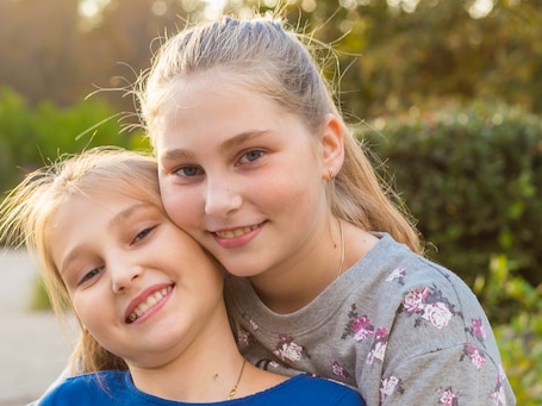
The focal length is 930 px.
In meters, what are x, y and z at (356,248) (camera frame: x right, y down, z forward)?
(0.18, 0.10, 1.95)

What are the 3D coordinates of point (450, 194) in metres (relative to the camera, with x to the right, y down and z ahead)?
(0.97, -0.04, 4.96)

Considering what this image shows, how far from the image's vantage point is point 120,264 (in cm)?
181

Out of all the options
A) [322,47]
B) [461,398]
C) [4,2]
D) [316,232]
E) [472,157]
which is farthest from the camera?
[4,2]

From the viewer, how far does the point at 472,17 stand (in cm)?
1092

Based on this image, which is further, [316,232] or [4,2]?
[4,2]

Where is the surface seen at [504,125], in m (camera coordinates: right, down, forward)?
(1.30, -0.43, 5.14)

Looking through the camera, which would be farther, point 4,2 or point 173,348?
point 4,2

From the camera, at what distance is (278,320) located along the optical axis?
6.41 feet

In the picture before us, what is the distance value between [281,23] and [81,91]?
1295 inches

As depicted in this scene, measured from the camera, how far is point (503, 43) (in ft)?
36.5

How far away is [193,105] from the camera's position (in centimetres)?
180

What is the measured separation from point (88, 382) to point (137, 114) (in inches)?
26.2

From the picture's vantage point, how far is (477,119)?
202 inches

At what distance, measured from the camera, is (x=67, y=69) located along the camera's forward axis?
33776 mm

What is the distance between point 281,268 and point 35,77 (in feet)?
107

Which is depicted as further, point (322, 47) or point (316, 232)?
point (322, 47)

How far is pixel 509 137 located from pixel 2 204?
345cm

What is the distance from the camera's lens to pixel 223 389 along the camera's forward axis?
1896mm

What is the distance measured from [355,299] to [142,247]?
434 mm

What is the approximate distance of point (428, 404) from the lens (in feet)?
5.33

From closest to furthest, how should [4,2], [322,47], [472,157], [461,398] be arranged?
[461,398] → [322,47] → [472,157] → [4,2]

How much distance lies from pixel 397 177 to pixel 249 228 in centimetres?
324
